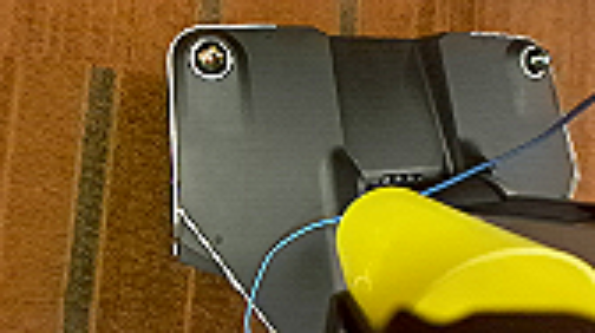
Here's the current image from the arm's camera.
**Question:** How far away from the viewer does the point at <30, 58> sit (metres)?
**Answer:** The depth is 0.606 metres.

**Question:** How far off is the point at <185, 90> from whoever took this picture (metres)?
**Answer:** 0.403 metres, roughly.

**Question:** The point at <557, 239> further away than the point at <37, 118>? Answer yes or no.
**Answer:** no

